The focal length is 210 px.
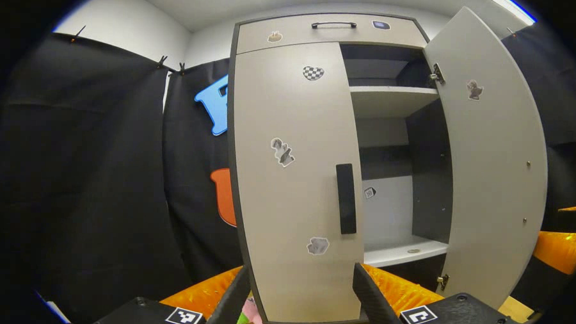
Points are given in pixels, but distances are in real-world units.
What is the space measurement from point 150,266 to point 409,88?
1.137 metres

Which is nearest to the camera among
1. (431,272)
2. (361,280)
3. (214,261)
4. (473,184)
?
(361,280)

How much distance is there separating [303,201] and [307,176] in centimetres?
5.6

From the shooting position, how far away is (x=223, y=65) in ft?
3.103

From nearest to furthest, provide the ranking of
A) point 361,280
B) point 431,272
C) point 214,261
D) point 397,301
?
1. point 397,301
2. point 361,280
3. point 431,272
4. point 214,261

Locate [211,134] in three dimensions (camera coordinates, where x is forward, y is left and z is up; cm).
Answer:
(92.0, 36.3, 15.1)

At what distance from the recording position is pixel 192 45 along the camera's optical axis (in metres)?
1.342

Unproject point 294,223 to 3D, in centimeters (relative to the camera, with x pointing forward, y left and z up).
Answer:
(38.8, -1.1, -13.9)

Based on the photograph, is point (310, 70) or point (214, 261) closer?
point (310, 70)

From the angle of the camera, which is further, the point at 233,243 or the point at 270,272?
the point at 233,243

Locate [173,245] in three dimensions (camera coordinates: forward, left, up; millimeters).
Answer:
(793, 558, -432)

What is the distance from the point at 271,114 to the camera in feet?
1.321

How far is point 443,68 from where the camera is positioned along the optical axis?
312 millimetres

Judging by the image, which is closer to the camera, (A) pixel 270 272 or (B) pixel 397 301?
(B) pixel 397 301

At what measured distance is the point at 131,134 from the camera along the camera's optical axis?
68.6cm

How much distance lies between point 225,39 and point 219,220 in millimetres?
1470

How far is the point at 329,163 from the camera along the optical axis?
387 mm

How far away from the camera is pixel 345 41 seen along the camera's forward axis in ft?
1.315

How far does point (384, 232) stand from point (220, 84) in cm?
103.4

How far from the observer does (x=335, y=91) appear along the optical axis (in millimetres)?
393

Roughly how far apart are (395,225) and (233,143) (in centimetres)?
59.6

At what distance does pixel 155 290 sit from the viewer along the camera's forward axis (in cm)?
58.5

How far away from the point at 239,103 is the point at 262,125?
78 millimetres
